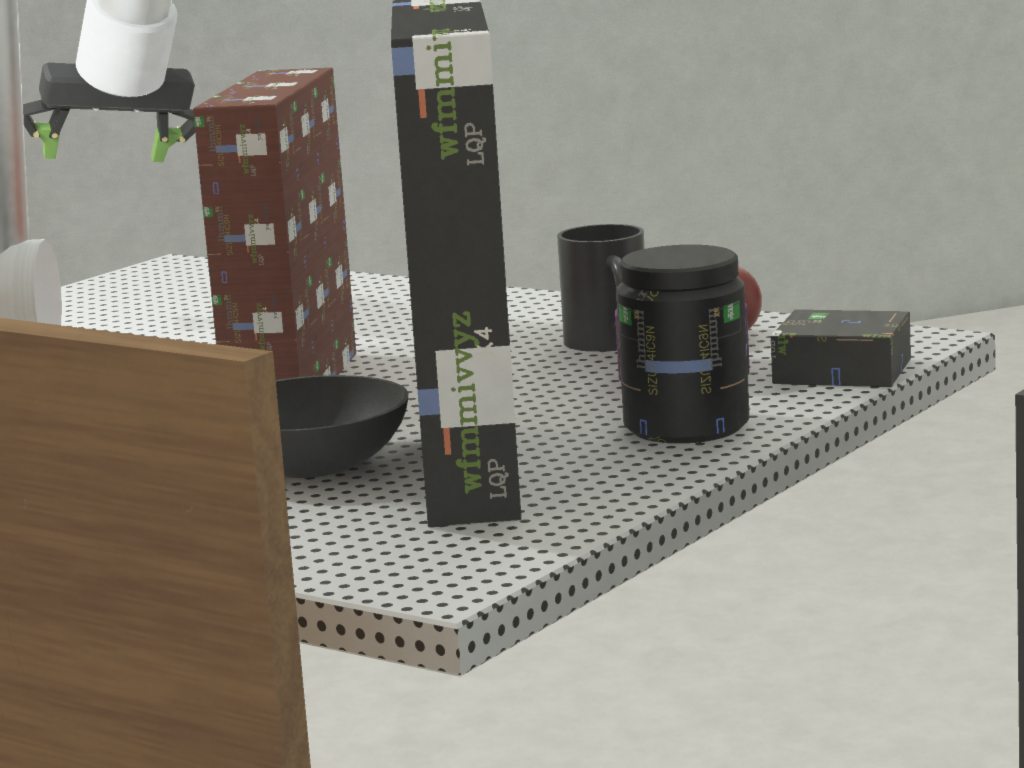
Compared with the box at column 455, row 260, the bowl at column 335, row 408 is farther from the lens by 23 cm.
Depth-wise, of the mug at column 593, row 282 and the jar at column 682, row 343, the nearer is the jar.
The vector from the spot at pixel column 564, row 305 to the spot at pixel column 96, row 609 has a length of 69 cm.
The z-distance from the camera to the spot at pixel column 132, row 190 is 494 cm.
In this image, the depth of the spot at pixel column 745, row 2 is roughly 528 cm.
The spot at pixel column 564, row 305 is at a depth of 185 cm.
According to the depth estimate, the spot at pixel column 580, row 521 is 145 cm from the camera.
